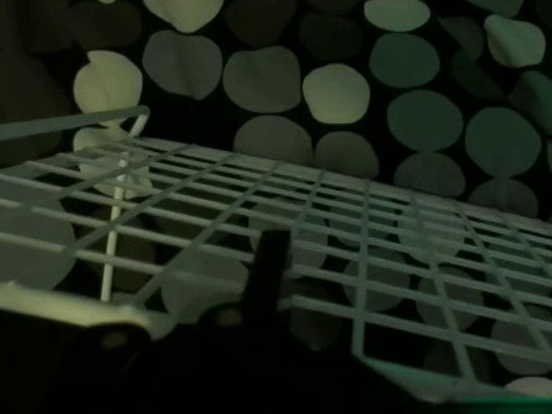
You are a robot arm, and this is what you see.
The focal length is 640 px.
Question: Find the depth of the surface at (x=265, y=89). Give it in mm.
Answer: 410 millimeters

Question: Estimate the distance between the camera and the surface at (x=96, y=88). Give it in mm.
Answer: 417 millimeters

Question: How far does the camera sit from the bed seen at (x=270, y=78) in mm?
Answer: 412 millimeters

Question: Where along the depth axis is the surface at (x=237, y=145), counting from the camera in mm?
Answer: 407 millimeters

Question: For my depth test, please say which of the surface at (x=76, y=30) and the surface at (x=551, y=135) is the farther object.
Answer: the surface at (x=76, y=30)

